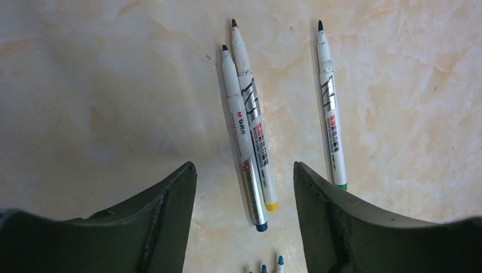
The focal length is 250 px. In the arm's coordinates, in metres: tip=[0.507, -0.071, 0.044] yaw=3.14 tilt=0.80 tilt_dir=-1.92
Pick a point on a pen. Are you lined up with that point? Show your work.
Pen: pixel (245, 75)
Spot straight below the gripper: (234, 160)
Gap right in the picture ≈ 0.004 m
Gap up in the picture ≈ 0.056 m
Picture right, in the arm's axes = (cos(yaw), sin(yaw)) = (cos(3.14), sin(3.14)) = (-1.000, 0.002)
Picture up, in the arm's axes = (-sin(yaw), cos(yaw)) = (-0.002, -1.000)
Move = gap right * picture right + gap up * picture up = 0.004 * (-1.000, 0.002) + 0.056 * (-0.002, -1.000) = (-0.004, -0.056) m
Goal = tip + move = (0.507, -0.071) + (-0.004, -0.056) = (0.503, -0.127) m
Distance to move = sqrt((-0.004)^2 + (-0.056)^2) = 0.056 m
Lined up (within 0.02 m)? 0.056 >= 0.02, so no
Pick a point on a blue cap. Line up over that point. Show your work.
Blue cap: pixel (261, 227)
Spot straight below the gripper: (234, 160)
Gap right in the picture ≈ 0.021 m
Gap up in the picture ≈ -0.053 m
Picture right, in the arm's axes = (cos(yaw), sin(yaw)) = (cos(3.14), sin(3.14)) = (-1.000, 0.002)
Picture up, in the arm's axes = (-sin(yaw), cos(yaw)) = (-0.002, -1.000)
Move = gap right * picture right + gap up * picture up = 0.021 * (-1.000, 0.002) + (-0.053) * (-0.002, -1.000) = (-0.021, 0.053) m
Goal = tip + move = (0.507, -0.071) + (-0.021, 0.053) = (0.486, -0.018) m
Distance to move = sqrt((-0.021)^2 + 0.053^2) = 0.057 m
Lined up already (within 0.02 m)? 0.057 >= 0.02, so no
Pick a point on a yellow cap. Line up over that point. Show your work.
Yellow cap: pixel (271, 207)
Spot straight below the gripper: (234, 160)
Gap right in the picture ≈ 0.027 m
Gap up in the picture ≈ -0.036 m
Picture right, in the arm's axes = (cos(yaw), sin(yaw)) = (cos(3.14), sin(3.14)) = (-1.000, 0.002)
Picture up, in the arm's axes = (-sin(yaw), cos(yaw)) = (-0.002, -1.000)
Move = gap right * picture right + gap up * picture up = 0.027 * (-1.000, 0.002) + (-0.036) * (-0.002, -1.000) = (-0.027, 0.036) m
Goal = tip + move = (0.507, -0.071) + (-0.027, 0.036) = (0.480, -0.035) m
Distance to move = sqrt((-0.027)^2 + 0.036^2) = 0.045 m
Lined up already (within 0.02 m)? 0.045 >= 0.02, so no
